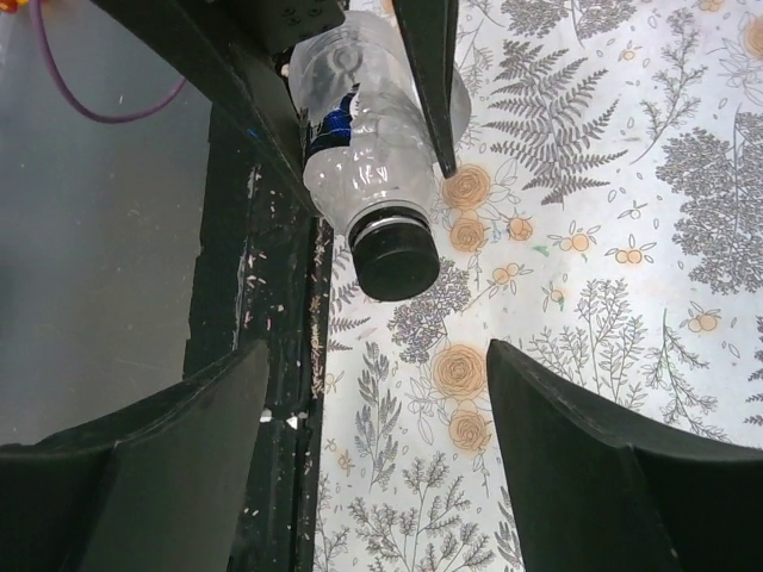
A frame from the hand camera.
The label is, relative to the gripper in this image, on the left.
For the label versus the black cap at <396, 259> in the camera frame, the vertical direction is up.
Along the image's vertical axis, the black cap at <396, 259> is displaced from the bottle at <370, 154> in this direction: down.
